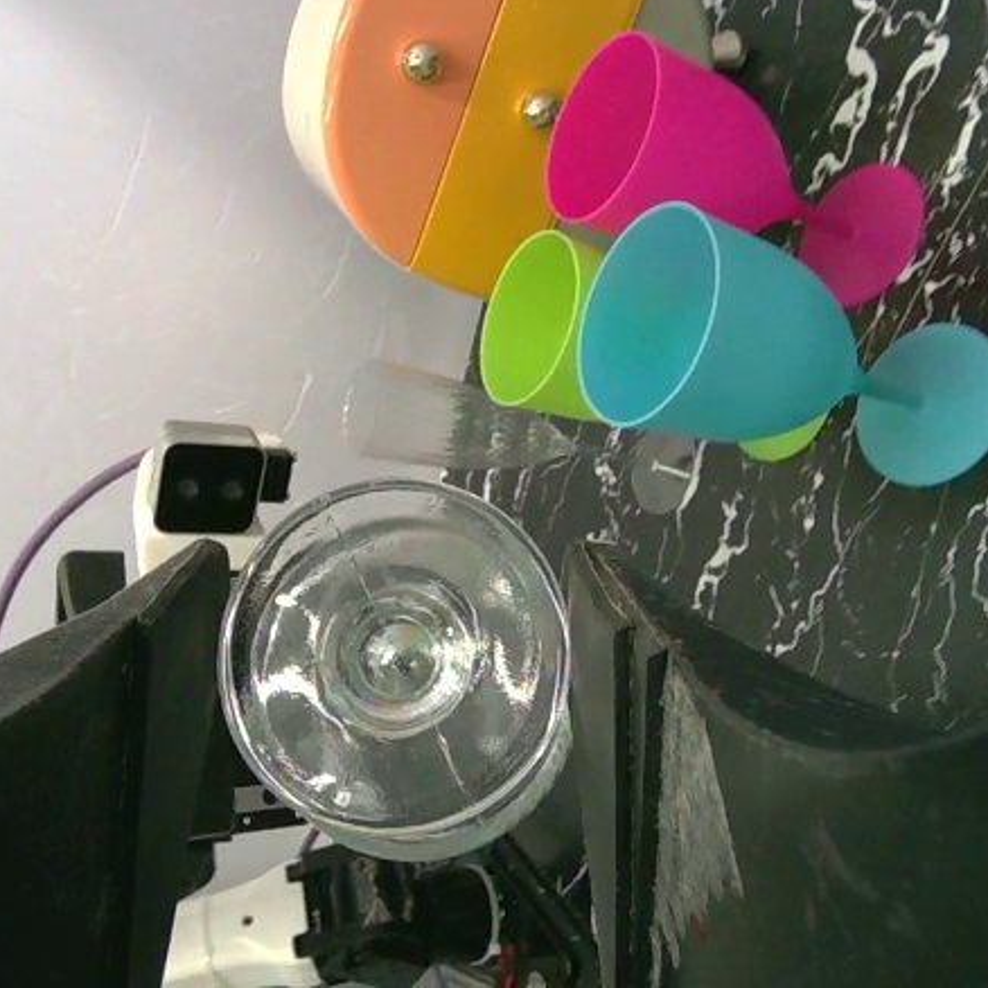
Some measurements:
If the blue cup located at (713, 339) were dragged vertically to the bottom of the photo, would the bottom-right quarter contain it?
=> Yes.
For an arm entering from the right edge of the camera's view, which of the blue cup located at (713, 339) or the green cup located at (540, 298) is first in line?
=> The blue cup.
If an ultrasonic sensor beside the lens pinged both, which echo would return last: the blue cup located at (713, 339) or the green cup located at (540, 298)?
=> The green cup.
